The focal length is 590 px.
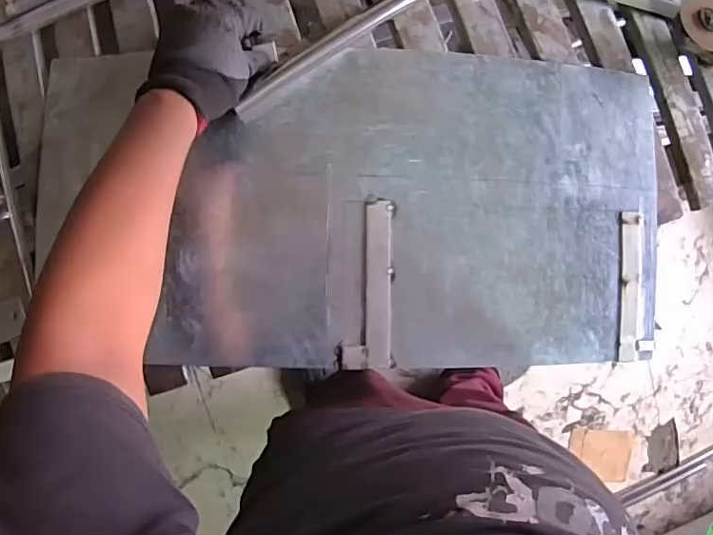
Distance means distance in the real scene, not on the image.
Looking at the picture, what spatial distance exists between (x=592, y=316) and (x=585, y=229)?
0.328 feet

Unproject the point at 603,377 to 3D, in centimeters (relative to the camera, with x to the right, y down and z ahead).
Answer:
(69.1, 30.7, 151.9)

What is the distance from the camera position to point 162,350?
606 mm

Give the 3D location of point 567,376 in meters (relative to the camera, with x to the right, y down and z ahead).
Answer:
(0.572, 0.296, 1.503)

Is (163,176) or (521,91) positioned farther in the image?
(521,91)

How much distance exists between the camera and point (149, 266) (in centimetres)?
42.7

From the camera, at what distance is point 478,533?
0.333 m

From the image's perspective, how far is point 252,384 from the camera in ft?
4.740

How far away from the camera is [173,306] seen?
608mm

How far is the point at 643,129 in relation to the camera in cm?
63.5

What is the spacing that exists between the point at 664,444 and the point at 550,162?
1328 mm

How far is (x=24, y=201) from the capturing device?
602mm

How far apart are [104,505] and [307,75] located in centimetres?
49.1

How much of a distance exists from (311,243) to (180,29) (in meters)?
0.256

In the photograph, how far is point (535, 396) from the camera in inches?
58.92

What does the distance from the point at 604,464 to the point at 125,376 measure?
154.4cm

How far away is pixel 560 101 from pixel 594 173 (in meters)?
0.091

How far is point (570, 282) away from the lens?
63.0cm

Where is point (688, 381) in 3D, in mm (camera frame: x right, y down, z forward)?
(1001, 342, 1542)
